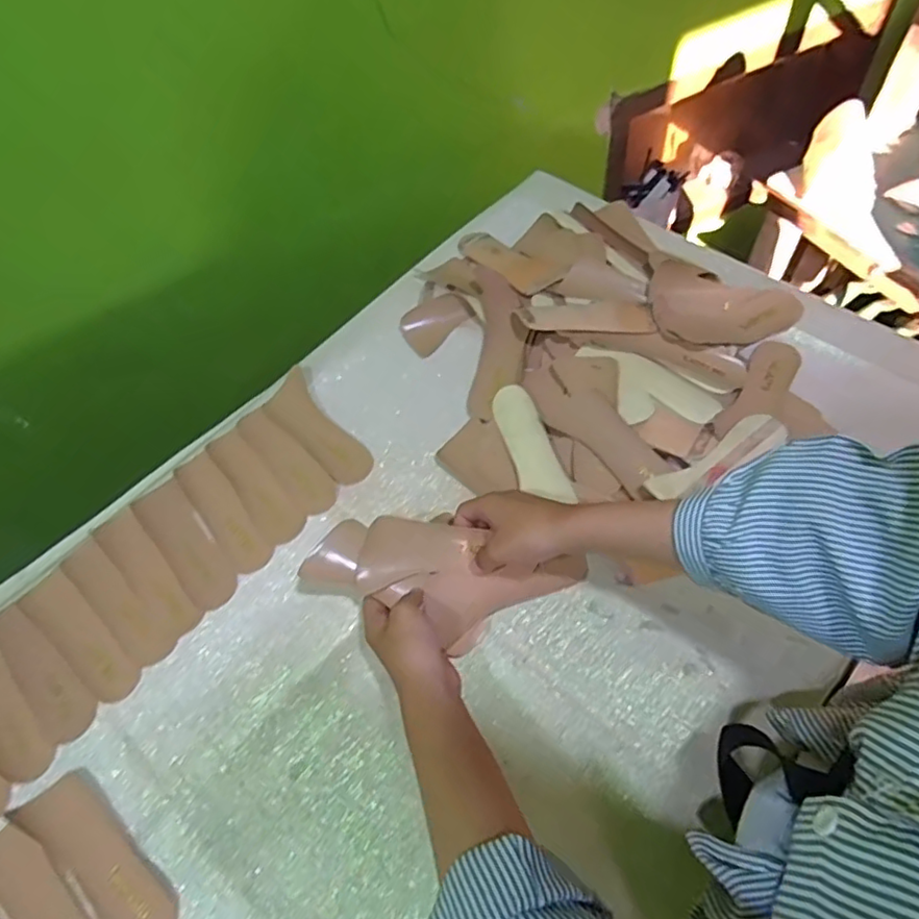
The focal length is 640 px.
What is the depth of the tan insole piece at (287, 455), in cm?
66.1
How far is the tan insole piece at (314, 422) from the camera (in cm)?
67.8
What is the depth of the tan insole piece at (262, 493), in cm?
64.9
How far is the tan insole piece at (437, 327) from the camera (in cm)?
72.9
